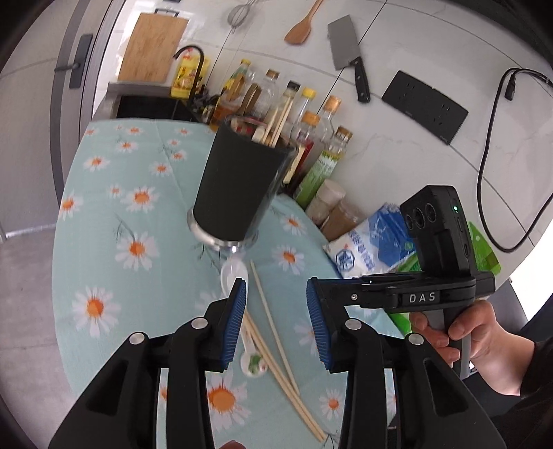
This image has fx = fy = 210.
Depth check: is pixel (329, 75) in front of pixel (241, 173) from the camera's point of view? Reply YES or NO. NO
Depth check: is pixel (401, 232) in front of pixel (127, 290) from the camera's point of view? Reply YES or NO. NO
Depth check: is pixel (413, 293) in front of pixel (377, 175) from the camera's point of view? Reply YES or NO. YES
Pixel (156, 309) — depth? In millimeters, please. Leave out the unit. 195
